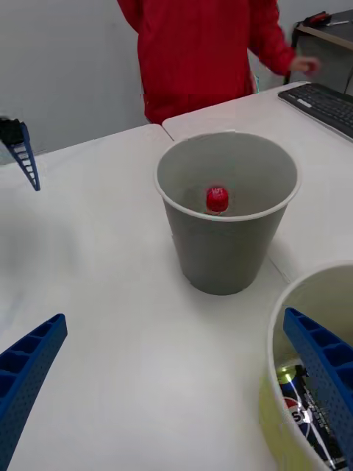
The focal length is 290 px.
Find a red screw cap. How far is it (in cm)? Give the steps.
Location: (216, 200)
Endpoints: (207, 200), (228, 200)
Size in the image = 228 − 207 = 21 px
Physical size ≈ 3.4 cm
Depth = focal length × physical size ÷ size in the image = 290 × 3.4 ÷ 21 = 47.0 cm
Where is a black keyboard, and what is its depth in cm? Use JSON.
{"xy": [329, 107], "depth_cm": 89.0}
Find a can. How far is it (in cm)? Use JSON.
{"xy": [294, 385], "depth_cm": 39.4}
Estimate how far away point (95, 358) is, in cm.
47.3
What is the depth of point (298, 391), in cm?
38.9
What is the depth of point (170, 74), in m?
0.967
